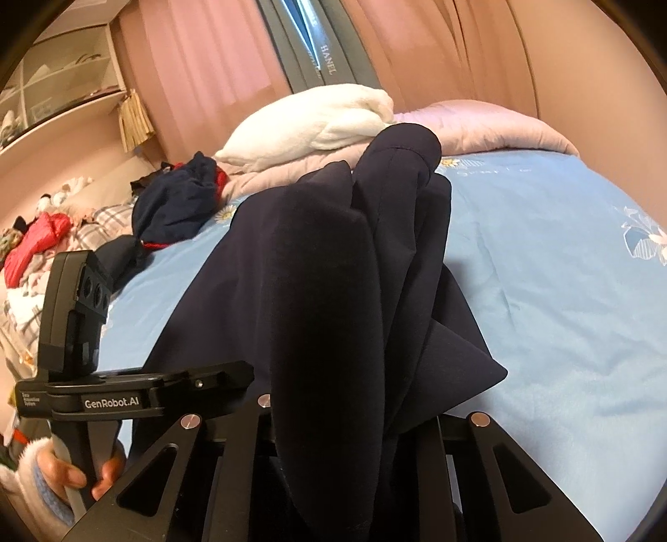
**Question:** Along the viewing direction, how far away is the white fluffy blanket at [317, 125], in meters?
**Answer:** ~0.567 m.

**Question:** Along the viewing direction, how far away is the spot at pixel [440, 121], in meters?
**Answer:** ~0.600 m.

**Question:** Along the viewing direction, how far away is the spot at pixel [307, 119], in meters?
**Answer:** ~0.566 m.

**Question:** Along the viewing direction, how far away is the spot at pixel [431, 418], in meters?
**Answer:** ~0.068 m.

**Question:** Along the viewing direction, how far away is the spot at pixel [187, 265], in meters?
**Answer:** ~0.474 m.

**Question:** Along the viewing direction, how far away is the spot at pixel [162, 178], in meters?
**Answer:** ~0.590 m.

